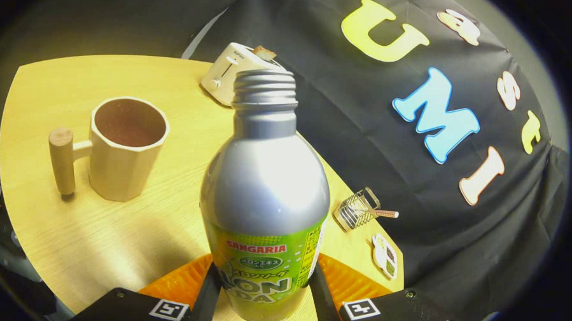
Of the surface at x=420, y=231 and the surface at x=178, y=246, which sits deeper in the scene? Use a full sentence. Between the surface at x=420, y=231 and the surface at x=178, y=246, the greater distance from the camera belongs to the surface at x=420, y=231.
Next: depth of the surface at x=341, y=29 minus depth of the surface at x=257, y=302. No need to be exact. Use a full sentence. Compared with the surface at x=257, y=302, the surface at x=341, y=29 is farther from the lens by 0.55 m.
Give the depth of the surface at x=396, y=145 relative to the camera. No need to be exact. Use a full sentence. The camera sees the surface at x=396, y=145 at a depth of 0.69 m.
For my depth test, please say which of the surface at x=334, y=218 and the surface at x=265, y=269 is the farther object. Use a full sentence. In this photo, of the surface at x=334, y=218 and the surface at x=265, y=269, the more distant one is the surface at x=334, y=218.
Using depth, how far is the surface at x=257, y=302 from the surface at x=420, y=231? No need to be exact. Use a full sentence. A straight line from the surface at x=257, y=302 to the surface at x=420, y=231 would be 0.88 m long.
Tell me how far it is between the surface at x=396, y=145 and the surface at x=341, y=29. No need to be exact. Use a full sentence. Going straight from the surface at x=396, y=145 to the surface at x=341, y=29 covers 0.56 m.
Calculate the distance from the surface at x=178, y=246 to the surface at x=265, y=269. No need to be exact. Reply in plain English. Straight-line distance, the surface at x=178, y=246 to the surface at x=265, y=269: 0.17 m.
